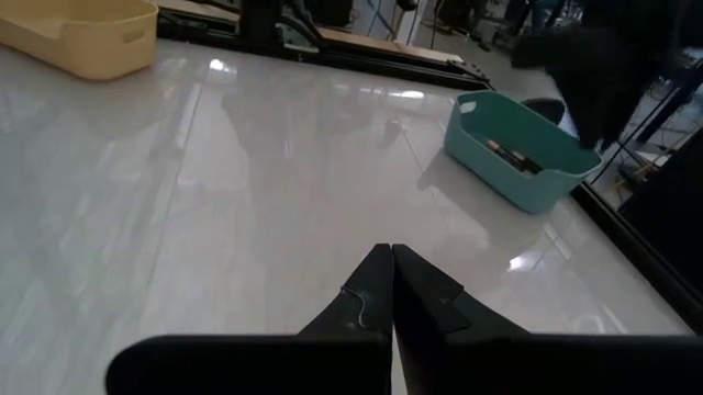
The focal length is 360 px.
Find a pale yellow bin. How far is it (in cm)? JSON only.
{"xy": [91, 36], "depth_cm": 32.0}
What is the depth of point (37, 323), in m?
0.18
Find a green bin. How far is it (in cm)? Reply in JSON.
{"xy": [489, 116], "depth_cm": 45.6}
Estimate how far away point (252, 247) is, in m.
0.25
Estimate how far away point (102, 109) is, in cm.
32.7
